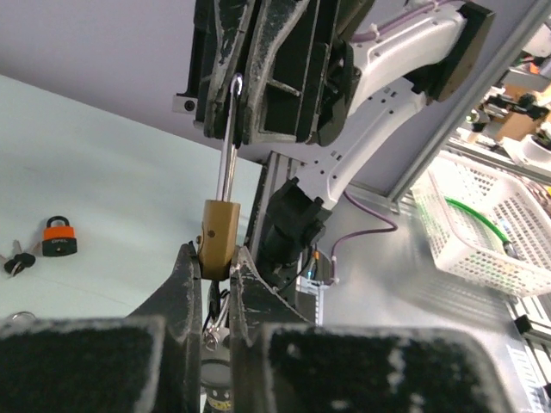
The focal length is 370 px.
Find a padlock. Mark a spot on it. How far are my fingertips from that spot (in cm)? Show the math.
Where the fingertips would meet: at (219, 254), depth ≈ 14.9 cm
Padlock: at (60, 241), depth ≈ 51.6 cm
Ahead = object depth - fingertip depth = 51.6 - 14.9 = 36.7 cm
Right of the fingertips ≈ -22.6 cm
Down from the fingertips ≈ 2.9 cm
Total distance = √(ahead² + right² + down²) = √(36.7² + (-22.6)² + 2.9²) = 43.2 cm
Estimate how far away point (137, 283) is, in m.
0.529
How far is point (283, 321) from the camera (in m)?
0.034
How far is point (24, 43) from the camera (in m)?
0.815
